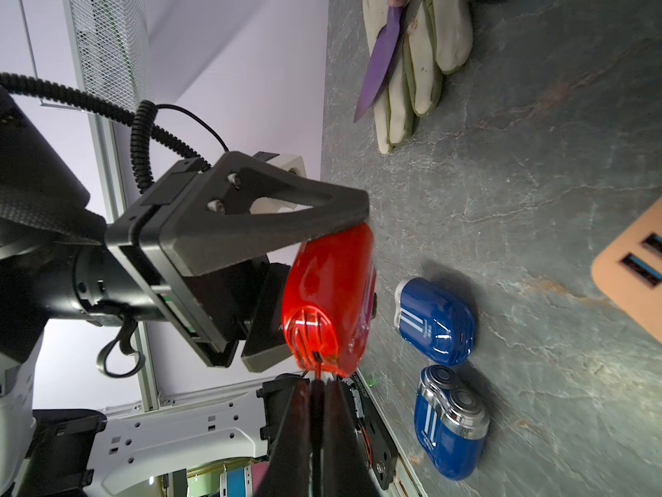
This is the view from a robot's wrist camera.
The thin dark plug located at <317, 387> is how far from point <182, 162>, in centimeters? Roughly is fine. 11 cm
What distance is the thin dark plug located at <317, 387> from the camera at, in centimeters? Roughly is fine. 9 cm
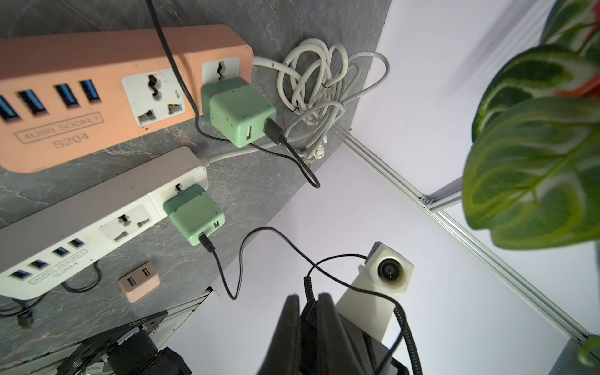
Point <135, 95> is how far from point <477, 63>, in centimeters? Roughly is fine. 51 cm
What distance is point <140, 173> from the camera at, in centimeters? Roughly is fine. 19 cm
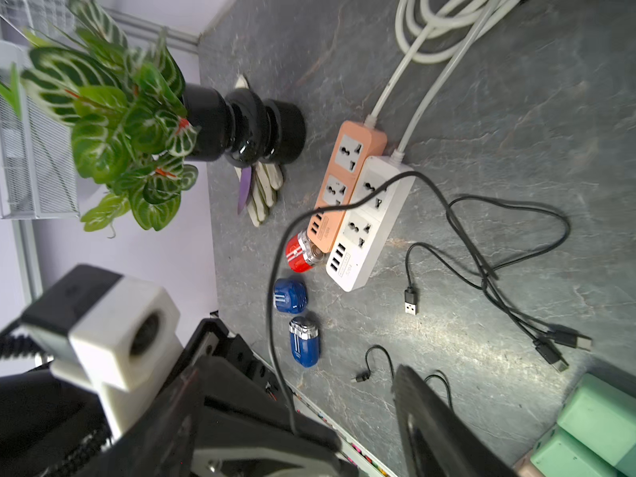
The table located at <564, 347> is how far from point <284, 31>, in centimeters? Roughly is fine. 50 cm
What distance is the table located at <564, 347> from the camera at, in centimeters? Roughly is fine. 24 cm
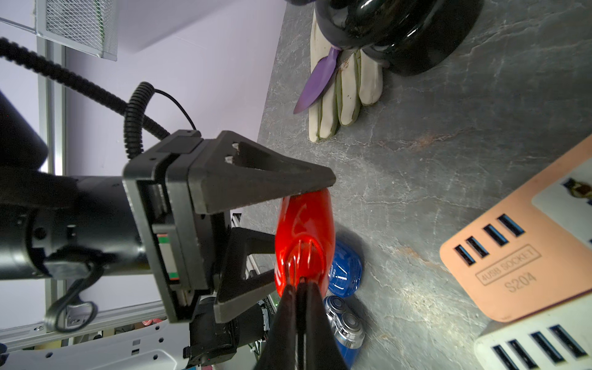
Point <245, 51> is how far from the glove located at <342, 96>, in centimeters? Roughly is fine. 34 cm
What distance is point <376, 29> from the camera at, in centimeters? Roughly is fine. 15 cm
